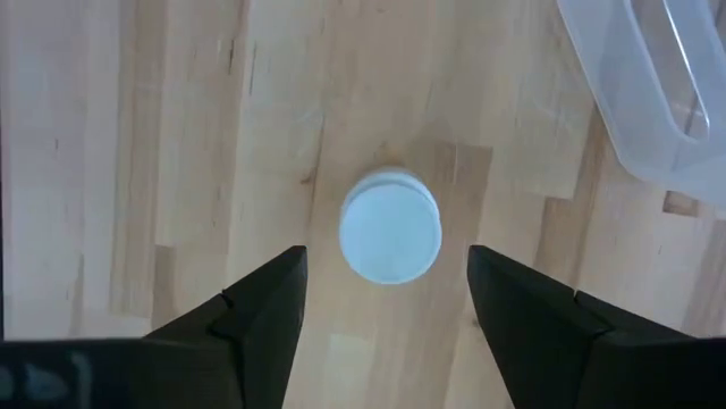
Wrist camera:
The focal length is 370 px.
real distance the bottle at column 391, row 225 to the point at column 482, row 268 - 0.039 m
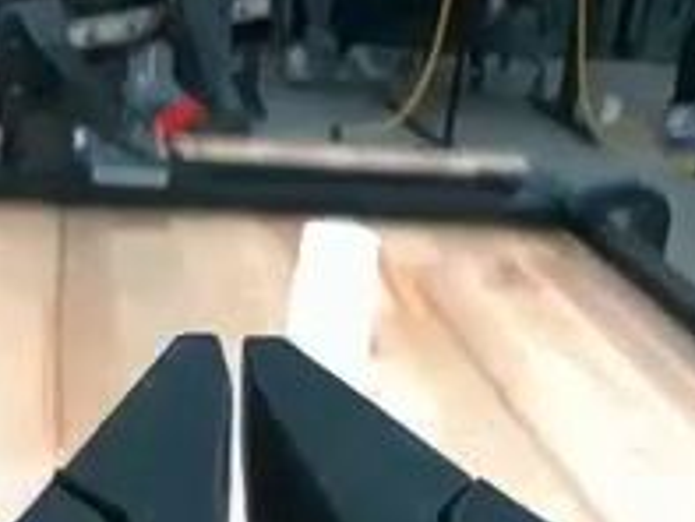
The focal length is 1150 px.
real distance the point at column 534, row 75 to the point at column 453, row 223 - 3.980 m
